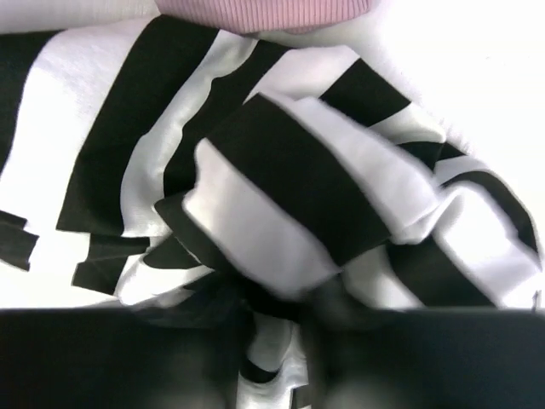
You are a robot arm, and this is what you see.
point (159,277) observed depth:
121 mm.
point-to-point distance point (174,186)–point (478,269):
101 mm.
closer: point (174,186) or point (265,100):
Point (265,100).
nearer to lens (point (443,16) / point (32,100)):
Point (32,100).
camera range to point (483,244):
100 mm.
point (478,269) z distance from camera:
98 mm.
